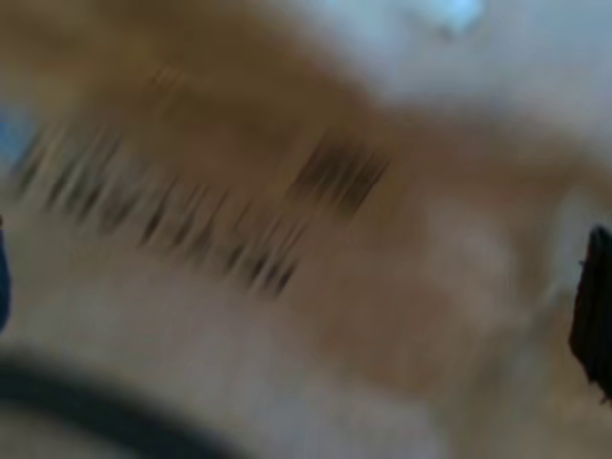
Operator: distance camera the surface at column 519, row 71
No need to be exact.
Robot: Approx. 21 cm.
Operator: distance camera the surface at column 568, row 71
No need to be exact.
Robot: Approx. 21 cm.
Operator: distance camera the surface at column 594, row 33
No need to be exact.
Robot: Approx. 21 cm.
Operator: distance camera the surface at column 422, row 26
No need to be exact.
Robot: Approx. 20 cm.
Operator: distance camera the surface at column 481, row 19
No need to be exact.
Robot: Approx. 20 cm.
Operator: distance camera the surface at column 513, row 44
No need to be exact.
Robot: Approx. 20 cm.
